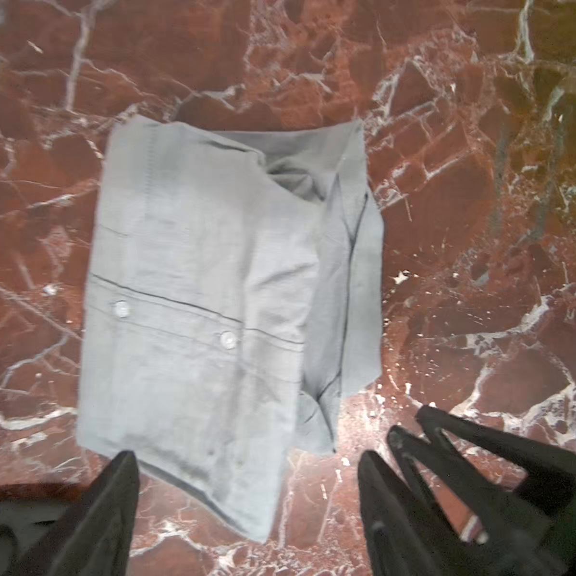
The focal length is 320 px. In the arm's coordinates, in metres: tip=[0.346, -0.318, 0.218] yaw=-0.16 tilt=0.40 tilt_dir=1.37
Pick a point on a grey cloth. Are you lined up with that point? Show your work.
Grey cloth: pixel (232, 337)
Going straight down, the gripper lands at: (241, 350)
Gap right in the picture ≈ -0.006 m
Gap up in the picture ≈ 0.007 m
Picture right, in the arm's axes = (cos(yaw), sin(yaw)) = (cos(-0.16), sin(-0.16)) = (0.987, -0.159)
Picture up, in the arm's axes = (-sin(yaw), cos(yaw)) = (0.159, 0.987)
Move = gap right × picture right + gap up × picture up = -0.006 × (0.987, -0.159) + 0.007 × (0.159, 0.987) = (-0.005, 0.008) m
Goal = tip + move = (0.346, -0.318) + (-0.005, 0.008) = (0.341, -0.310) m
Distance to move = √((-0.005)² + 0.008²) = 0.009 m
Lined up (within 0.02 m)? 0.009 < 0.02, so yes
